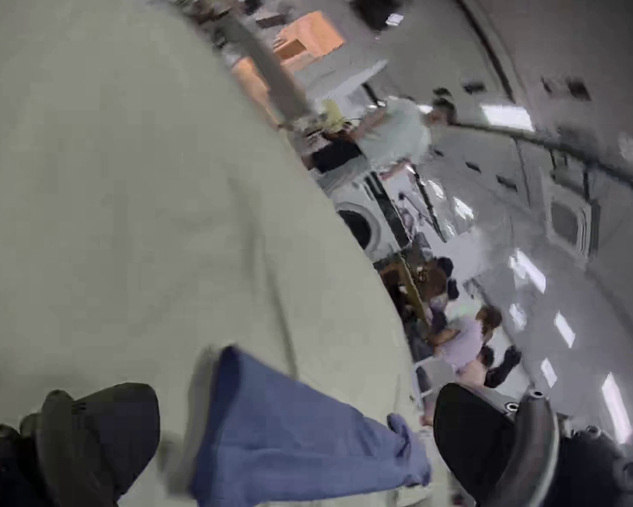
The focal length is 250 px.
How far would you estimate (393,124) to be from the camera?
1.720m

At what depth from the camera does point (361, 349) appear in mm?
508

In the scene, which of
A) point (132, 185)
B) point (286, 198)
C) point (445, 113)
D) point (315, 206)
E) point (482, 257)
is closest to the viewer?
point (132, 185)

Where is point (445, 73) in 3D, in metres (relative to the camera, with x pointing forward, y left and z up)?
(5.495, -3.956, 5.364)

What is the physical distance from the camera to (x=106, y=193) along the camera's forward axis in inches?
5.13

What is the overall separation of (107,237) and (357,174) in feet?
4.742

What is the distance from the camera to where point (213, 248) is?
0.220m

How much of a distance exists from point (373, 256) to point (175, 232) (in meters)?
1.601

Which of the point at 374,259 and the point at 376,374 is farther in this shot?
the point at 374,259

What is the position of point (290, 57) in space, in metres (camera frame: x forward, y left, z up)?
(4.636, 0.493, 4.613)

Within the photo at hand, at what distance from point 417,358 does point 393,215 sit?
97.4 cm

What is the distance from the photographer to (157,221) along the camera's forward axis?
6.64 inches

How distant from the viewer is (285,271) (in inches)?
13.38

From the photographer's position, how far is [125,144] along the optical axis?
15.9 cm

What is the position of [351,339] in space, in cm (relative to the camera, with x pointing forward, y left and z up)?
(47.4, -7.2, -17.2)

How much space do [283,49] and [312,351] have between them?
21.329 ft

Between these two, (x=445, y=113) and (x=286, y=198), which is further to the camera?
(x=445, y=113)

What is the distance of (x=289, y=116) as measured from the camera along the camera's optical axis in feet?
3.787

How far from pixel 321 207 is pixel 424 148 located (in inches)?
64.71

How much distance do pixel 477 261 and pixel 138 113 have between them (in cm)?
797.1

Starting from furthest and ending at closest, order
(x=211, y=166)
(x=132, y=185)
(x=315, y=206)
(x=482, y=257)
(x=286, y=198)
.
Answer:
(x=482, y=257) > (x=315, y=206) > (x=286, y=198) > (x=211, y=166) > (x=132, y=185)

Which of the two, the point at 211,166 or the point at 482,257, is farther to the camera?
the point at 482,257

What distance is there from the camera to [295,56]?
4625 millimetres
